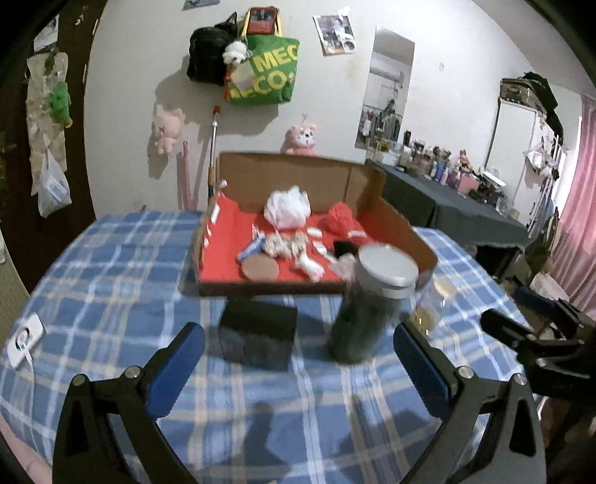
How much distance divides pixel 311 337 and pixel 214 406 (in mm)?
136

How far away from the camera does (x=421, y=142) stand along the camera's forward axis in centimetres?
102.5

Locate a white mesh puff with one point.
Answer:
(286, 207)

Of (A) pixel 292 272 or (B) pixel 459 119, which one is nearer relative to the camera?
(A) pixel 292 272

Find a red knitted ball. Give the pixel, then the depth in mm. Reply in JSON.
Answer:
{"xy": [341, 220], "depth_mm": 446}

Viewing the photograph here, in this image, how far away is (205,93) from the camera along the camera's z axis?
2.946 ft

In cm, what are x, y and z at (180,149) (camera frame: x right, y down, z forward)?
(-66.0, -61.1, 105.3)

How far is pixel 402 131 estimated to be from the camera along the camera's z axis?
119.7 cm

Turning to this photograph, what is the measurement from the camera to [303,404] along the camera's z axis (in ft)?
0.612

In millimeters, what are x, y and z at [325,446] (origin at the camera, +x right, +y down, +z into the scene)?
(24, 168, 152)

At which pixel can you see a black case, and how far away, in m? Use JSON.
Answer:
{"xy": [256, 331], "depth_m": 0.180}

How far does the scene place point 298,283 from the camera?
0.274 m

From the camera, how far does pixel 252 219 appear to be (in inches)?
18.51

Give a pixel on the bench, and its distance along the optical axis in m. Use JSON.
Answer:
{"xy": [111, 268], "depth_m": 0.282}

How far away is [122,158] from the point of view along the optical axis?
97.2 centimetres

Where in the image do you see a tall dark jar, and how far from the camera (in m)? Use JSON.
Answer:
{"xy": [368, 309], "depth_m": 0.185}

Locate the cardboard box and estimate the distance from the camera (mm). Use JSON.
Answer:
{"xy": [372, 186], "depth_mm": 497}

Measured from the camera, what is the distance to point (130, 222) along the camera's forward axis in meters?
0.405

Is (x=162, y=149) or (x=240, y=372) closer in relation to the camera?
(x=240, y=372)

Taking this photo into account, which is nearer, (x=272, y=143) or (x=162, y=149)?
(x=162, y=149)

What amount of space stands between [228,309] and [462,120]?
1943 millimetres

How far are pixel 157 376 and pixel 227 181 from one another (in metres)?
0.435

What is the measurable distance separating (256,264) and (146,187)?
1.264 meters
